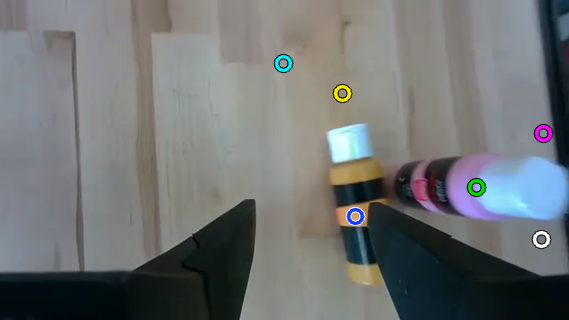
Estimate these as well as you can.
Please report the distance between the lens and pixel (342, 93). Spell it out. twenty-one centimetres
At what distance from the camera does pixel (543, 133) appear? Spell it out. twenty-four centimetres
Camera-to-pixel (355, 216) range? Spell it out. eighteen centimetres
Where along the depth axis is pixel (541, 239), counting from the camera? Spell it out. twenty-four centimetres
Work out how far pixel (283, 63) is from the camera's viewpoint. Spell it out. twenty centimetres
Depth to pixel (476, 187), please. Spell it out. thirteen centimetres
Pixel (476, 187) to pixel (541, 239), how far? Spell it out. seventeen centimetres
